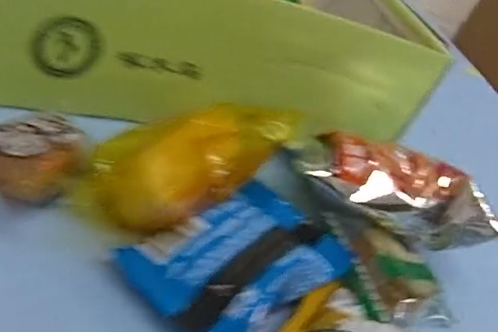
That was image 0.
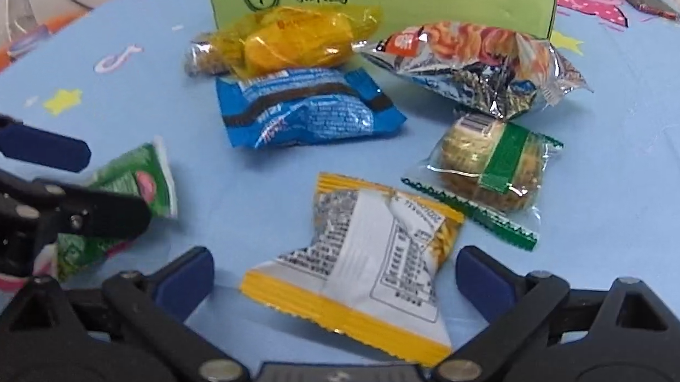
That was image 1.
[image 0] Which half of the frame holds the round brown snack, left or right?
Left.

